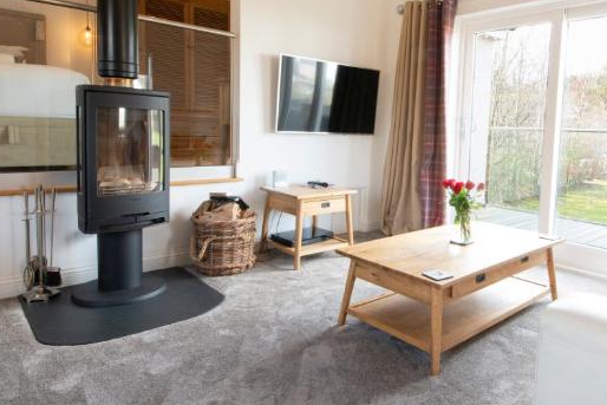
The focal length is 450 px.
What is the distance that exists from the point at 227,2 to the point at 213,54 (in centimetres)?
232

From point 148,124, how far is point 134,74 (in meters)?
0.31

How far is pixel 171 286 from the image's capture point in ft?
10.4

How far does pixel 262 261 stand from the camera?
12.2 ft

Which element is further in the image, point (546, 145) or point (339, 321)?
point (546, 145)

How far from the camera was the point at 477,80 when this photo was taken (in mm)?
3915

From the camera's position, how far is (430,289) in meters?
1.99

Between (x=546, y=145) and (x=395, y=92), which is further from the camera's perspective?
(x=395, y=92)

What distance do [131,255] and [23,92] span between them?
3.93 ft

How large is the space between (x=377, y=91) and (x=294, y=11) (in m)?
1.13

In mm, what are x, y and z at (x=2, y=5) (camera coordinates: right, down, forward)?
(-1770, -1221, 3075)

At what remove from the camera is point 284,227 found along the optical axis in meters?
4.12

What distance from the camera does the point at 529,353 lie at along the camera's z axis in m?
2.12

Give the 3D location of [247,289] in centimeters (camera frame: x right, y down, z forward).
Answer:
(-32, 55, 310)

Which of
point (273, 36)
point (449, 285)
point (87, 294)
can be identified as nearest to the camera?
point (449, 285)

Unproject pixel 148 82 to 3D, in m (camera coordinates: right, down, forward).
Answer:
(-1.05, -0.87, 3.42)

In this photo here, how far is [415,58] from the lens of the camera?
13.1ft

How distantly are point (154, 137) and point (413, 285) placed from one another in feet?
6.22

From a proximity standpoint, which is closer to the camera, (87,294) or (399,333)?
(399,333)

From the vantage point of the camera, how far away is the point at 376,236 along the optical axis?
434 cm

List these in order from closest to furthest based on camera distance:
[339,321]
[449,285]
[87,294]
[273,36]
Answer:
[449,285] < [339,321] < [87,294] < [273,36]

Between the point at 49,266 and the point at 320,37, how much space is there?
264cm

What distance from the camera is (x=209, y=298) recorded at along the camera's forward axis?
2965mm
